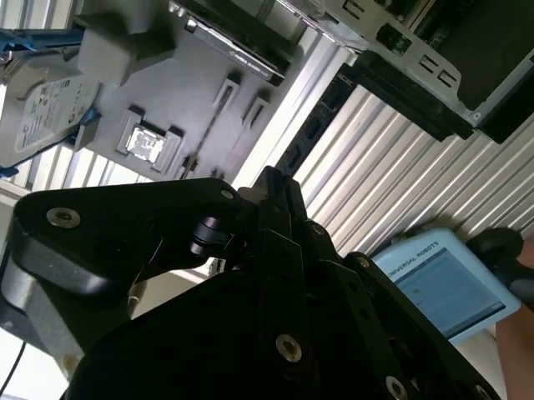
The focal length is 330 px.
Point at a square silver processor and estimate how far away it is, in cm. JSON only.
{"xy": [145, 145], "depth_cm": 36.7}
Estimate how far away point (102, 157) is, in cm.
39.4
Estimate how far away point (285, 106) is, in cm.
36.6
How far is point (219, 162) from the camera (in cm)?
39.1
